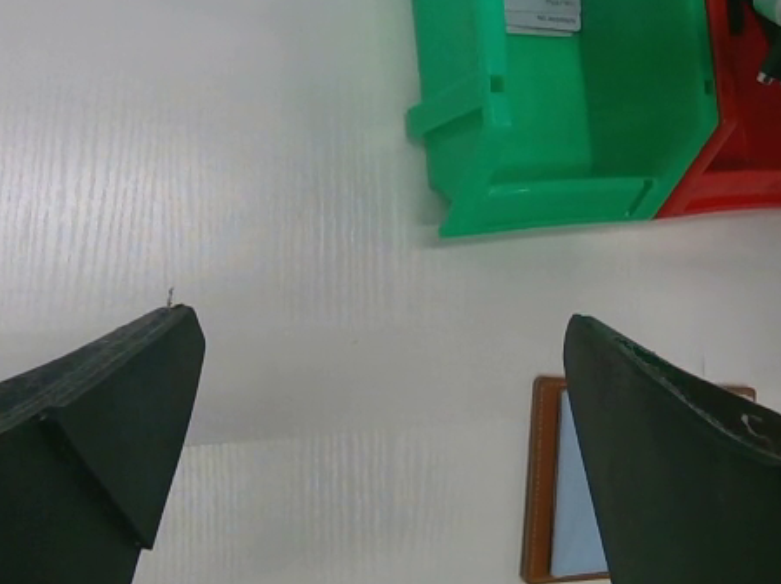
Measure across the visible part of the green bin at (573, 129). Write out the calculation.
True size ≈ 12.9 cm
Edge pixels: (417, 34), (703, 8)
Apparent size = √((703 − 417)² + (34 − 8)²) = 287 px
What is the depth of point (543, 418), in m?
0.344
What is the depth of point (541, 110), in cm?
35.9
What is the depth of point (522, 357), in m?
0.347
